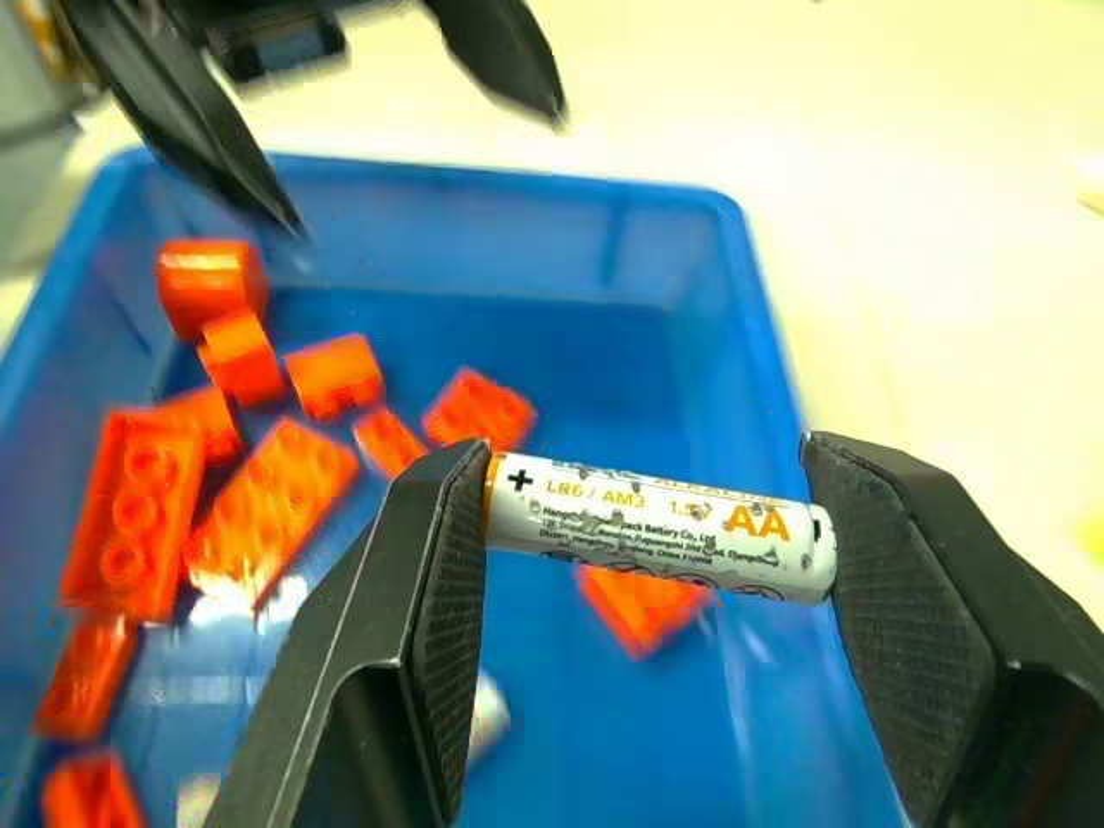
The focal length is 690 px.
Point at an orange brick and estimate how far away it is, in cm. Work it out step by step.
Position in the image: (285, 490)
Edges: (207, 593), (323, 436)
Size in the image = √((323 - 207)² + (593 - 436)²) = 195 px
Physical size ≈ 6.4 cm
Distance = focal length · physical size / size in the image = 690 · 6.4 / 195 = 22.6 cm
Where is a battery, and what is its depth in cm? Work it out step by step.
Position in the image: (733, 542)
Edges: (652, 574), (669, 479)
Size in the image = √((669 - 652)² + (574 - 479)²) = 97 px
Physical size ≈ 1.3 cm
Distance = focal length · physical size / size in the image = 690 · 1.3 / 97 = 9.2 cm
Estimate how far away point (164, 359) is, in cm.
26.5
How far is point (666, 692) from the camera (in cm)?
22.0
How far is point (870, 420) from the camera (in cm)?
30.6
